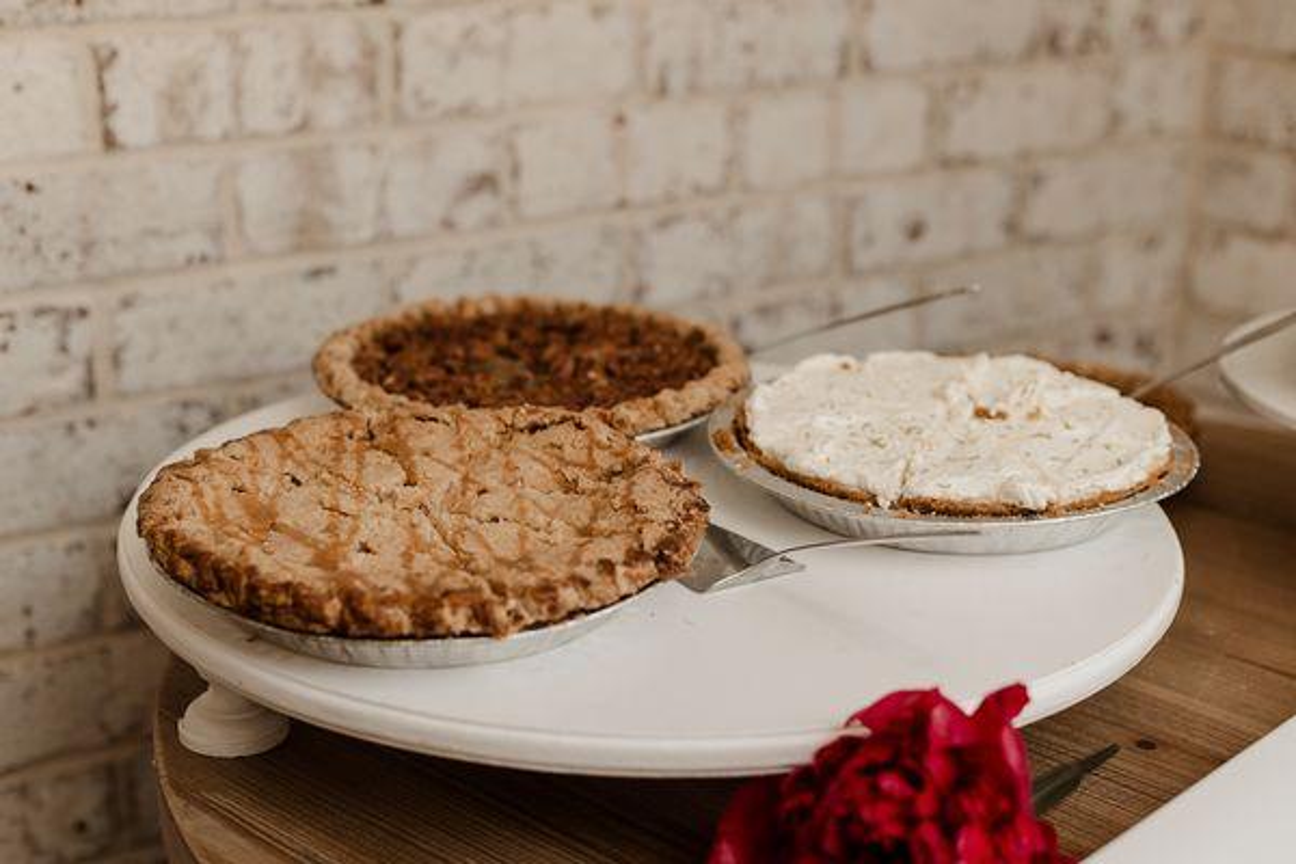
the white plate near x=724, y=649 overall length = 16.5 in
longest extent of the pie near x=424, y=521 = 9.5 in
the key lime pie near x=955, y=435 actual length = 8.0 in
the aluminum pie tin near x=413, y=649 depth estimate = 39.9 in
straight-line distance the key lime pie near x=955, y=435 to the pie near x=424, y=521 = 10.8 in
